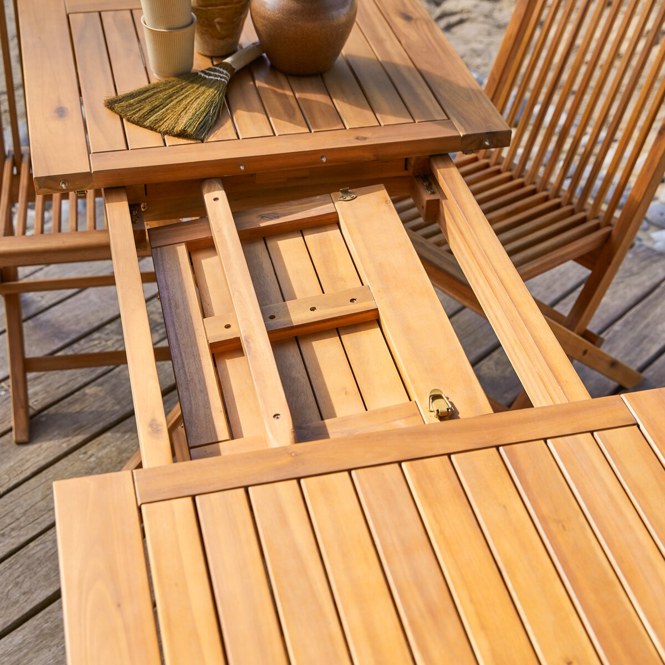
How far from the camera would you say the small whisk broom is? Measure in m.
2.25m
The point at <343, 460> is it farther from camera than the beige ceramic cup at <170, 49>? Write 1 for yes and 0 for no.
0
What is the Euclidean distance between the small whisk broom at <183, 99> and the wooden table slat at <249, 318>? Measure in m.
0.56m
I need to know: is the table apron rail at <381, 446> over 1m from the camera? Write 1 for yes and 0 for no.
1
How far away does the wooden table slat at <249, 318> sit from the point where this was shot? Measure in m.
1.92m
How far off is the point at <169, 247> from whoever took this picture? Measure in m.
2.09m
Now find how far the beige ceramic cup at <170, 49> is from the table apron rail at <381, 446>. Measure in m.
0.97m
